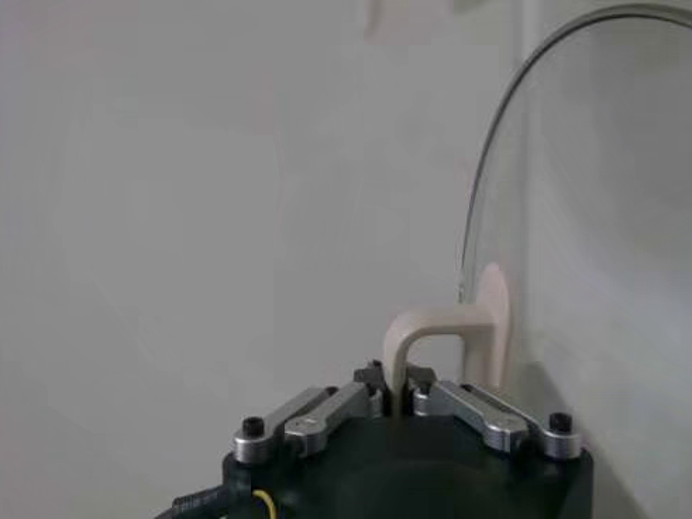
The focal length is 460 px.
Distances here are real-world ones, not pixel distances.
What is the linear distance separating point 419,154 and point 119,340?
18.72 inches

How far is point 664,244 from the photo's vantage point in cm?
29.9

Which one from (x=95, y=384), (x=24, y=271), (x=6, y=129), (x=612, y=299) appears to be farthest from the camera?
(x=95, y=384)

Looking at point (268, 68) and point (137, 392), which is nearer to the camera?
point (268, 68)

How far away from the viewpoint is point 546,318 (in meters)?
0.529

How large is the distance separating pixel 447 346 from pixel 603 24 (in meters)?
0.422

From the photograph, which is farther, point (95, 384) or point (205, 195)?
point (95, 384)

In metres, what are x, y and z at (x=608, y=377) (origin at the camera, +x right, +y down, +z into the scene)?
(0.232, 0.104, 0.395)

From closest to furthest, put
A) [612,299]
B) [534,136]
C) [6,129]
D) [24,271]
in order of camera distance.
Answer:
1. [612,299]
2. [534,136]
3. [6,129]
4. [24,271]

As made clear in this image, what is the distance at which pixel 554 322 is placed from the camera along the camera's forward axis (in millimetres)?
501

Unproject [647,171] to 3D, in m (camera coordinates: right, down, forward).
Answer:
(0.209, -0.061, 0.309)

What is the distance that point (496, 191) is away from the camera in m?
0.571

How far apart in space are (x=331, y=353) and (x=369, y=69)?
1.212 ft

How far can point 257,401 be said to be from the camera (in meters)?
0.675

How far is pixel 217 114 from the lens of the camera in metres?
0.551

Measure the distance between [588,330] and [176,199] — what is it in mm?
487

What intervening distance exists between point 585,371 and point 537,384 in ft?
0.490

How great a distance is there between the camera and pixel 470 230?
58.6 cm

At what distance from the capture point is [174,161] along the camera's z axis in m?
0.570

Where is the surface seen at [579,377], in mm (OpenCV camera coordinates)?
(235, 118, 450)

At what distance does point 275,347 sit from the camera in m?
0.646

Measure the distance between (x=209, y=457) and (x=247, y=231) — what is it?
364 mm

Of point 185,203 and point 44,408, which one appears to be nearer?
point 185,203
